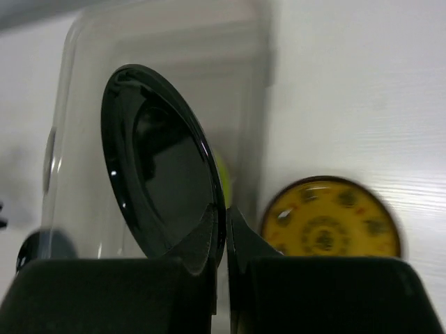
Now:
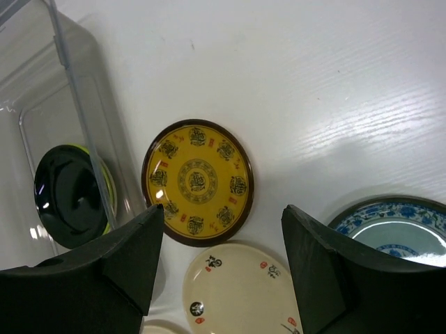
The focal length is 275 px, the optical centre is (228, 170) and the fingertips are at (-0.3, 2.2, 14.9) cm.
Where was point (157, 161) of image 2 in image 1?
[288, 201]
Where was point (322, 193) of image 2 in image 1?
out of view
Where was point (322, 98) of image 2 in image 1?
out of view
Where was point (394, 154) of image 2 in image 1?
out of view
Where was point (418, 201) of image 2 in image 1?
out of view
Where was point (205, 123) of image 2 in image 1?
[366, 192]
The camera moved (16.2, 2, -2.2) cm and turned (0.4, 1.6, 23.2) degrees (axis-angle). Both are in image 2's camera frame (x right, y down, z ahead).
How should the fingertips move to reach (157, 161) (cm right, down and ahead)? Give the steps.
Same point in image 1: (288, 201)
Lens distortion: small
Without the rotation = (288, 201) rotated by (-0.4, -1.6, -23.2) degrees = (288, 178)
Parallax in x = 288 - 157 = 131 px
Pixels from centre = 288 - 228 = 60 px
Depth = (focal length · move right - pixels from centre · move ahead) / parallax = (275 · 16.2 - 60 · (-2.2)) / 131 = (4455 - (-132)) / 131 = 4587 / 131 = 35.0 cm
Right of the camera = (x - centre x) · depth / focal length = (157 - 228) · 35.0 / 275 = -9.0 cm
Down from the camera = (y - centre y) · depth / focal length = (161 - 170) · 35.0 / 275 = -1.1 cm
Offset = (right, down, depth) - fingertips = (-9.0, -1.1, 35.0) - (-0.3, 2.2, 14.9) = (-8.7, -3.3, 20.1) cm
If I closed now, would that point be between the fingertips? no
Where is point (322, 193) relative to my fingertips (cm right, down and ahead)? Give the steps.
Same point in image 1: out of view, so can't triangulate
Estimated depth ≈ 28.1 cm
Right of the camera = (x - centre x) · depth / focal length = (322 - 228) · 28.1 / 275 = 9.6 cm
Down from the camera = (y - centre y) · depth / focal length = (193 - 170) · 28.1 / 275 = 2.4 cm
Offset = (right, down, depth) - fingertips = (9.6, 2.4, 28.1) - (-0.3, 2.2, 14.9) = (9.9, 0.2, 13.2) cm
If I closed now, would that point be between the fingertips? no
